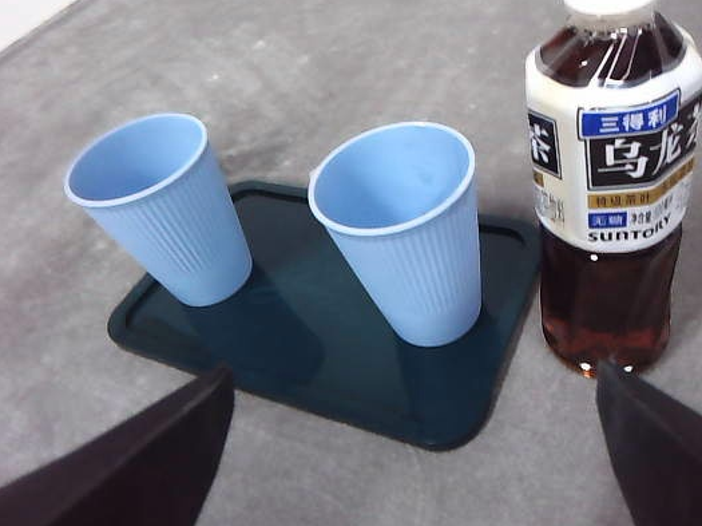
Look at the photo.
<question>Which way should you move, and how far in each direction, so you point directly at the bottle at pixel (615, 82) in centimeters? Tell me briefly.</question>
<answer>Move 6.5 cm to the right and 4.8 cm up.</answer>
<question>How far does the hand have to reach forward to get level with the tray at pixel (304, 339) in centimeters? Tell me briefly.</question>
<answer>21.4 cm more.</answer>
<question>Does the ray from the fingers go within 2 cm of the cup at pixel (393, 198)?</question>
<answer>No</answer>
<question>how far till the fingertips are even with the cup at pixel (393, 198)
In centimeters, please. Tell me briefly.</question>
<answer>That'd be 21.7 cm.</answer>
